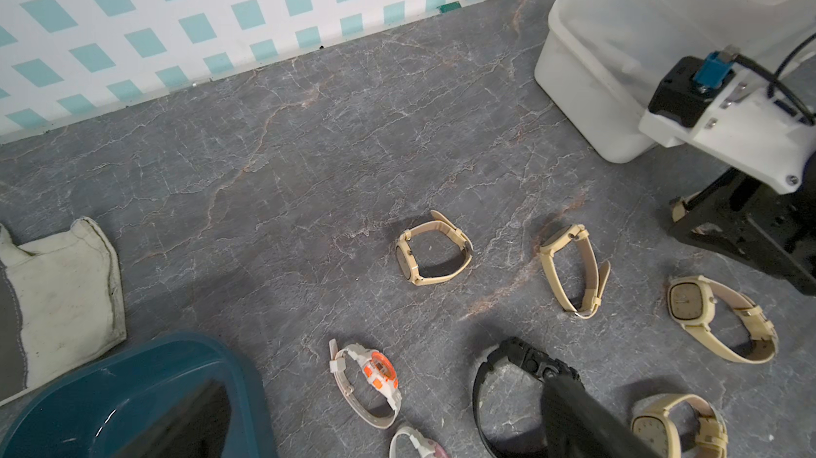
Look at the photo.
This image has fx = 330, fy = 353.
1. To shrink the gap between the tan watch at (575, 233) and the beige watch at (441, 224), which way in the picture should the tan watch at (575, 233) be slid, left or right?
Left
2. If something is placed just right of the beige watch at (441, 224) in the picture, is it on the side of the beige watch at (441, 224) that faces the tan watch at (575, 233)?
Yes
